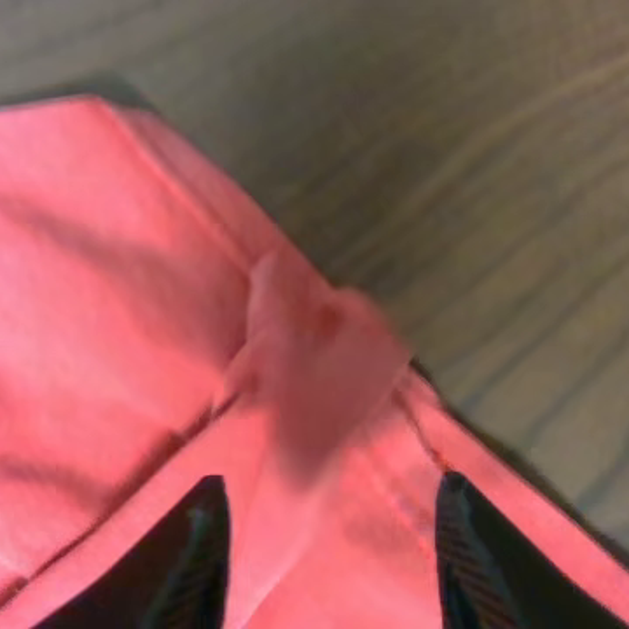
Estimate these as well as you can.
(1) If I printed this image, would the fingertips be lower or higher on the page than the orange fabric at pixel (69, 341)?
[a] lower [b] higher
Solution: [a] lower
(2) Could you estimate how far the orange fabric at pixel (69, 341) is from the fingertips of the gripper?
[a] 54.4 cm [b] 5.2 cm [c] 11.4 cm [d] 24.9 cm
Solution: [c] 11.4 cm
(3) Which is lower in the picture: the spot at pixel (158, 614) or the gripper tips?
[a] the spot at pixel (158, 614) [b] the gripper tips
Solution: [a] the spot at pixel (158, 614)
